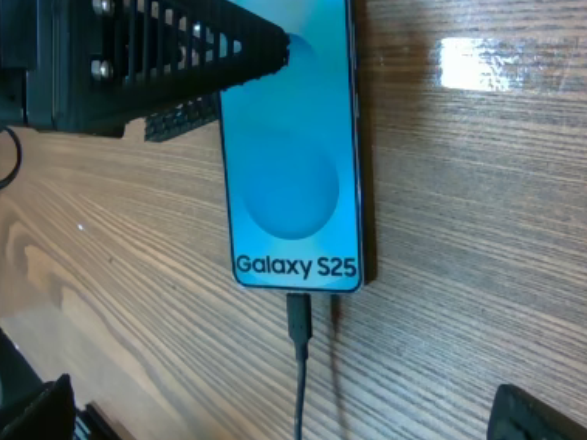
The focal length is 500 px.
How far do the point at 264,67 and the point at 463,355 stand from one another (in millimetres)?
137

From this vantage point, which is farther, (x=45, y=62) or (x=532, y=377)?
(x=532, y=377)

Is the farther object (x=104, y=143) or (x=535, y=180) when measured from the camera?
(x=104, y=143)

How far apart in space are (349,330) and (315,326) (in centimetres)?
2.3

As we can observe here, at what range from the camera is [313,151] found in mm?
228

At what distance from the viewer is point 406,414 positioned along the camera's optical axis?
0.748 ft

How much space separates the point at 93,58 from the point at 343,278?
0.134 meters

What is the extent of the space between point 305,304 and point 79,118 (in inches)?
5.50

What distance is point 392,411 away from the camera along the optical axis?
0.767ft

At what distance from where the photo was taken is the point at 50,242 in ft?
1.817

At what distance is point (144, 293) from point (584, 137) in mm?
331

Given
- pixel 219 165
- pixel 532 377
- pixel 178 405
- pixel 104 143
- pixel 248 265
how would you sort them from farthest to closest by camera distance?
pixel 104 143
pixel 178 405
pixel 219 165
pixel 248 265
pixel 532 377

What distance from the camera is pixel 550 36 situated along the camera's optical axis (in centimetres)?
16.5

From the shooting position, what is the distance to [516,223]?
181 millimetres

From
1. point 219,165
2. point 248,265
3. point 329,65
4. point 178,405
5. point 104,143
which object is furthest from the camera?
point 104,143

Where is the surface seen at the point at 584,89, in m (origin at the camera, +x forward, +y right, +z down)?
(0.160, 0.092, -0.041)

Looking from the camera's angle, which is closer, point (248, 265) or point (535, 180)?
point (535, 180)

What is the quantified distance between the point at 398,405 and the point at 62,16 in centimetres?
20.6

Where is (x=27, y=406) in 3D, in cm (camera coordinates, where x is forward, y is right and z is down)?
(7.8, -4.2, 3.0)

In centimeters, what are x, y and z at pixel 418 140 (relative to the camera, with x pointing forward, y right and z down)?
(20.4, 5.1, -3.2)

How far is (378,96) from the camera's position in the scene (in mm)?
215

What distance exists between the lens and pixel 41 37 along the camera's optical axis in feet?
0.527

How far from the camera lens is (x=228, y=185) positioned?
0.252 metres
